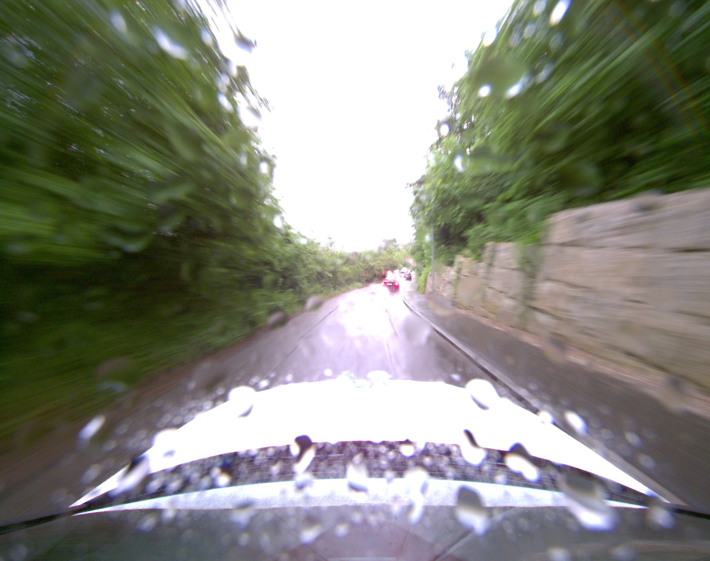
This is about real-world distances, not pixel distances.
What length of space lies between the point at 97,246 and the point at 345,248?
29085mm

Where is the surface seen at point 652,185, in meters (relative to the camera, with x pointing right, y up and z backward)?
(6.26, 1.98, -5.70)

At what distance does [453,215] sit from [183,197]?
11.6m

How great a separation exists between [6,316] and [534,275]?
8.34 m

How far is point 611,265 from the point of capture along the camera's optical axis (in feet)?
13.2

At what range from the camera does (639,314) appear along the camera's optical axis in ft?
11.7

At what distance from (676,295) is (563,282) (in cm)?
197

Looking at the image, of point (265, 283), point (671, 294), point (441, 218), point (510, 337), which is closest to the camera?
point (671, 294)

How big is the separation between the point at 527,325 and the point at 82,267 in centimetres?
805

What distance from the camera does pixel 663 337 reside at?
3.24 metres

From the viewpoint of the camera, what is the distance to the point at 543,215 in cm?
647

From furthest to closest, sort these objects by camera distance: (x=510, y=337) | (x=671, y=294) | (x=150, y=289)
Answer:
(x=510, y=337) → (x=150, y=289) → (x=671, y=294)

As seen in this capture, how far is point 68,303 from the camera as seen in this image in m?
2.92

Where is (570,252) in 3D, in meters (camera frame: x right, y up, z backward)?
(3.88, 0.47, -4.90)

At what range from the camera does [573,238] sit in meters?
4.88

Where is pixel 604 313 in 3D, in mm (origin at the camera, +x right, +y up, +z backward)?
(3765, -530, -4081)

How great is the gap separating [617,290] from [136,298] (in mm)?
7750

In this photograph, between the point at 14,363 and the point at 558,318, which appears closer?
the point at 14,363

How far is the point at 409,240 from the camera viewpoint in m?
40.4

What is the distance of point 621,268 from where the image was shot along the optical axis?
3.85 meters

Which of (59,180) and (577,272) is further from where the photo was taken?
(577,272)

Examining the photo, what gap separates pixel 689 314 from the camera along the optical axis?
119 inches

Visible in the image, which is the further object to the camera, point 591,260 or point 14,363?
point 591,260
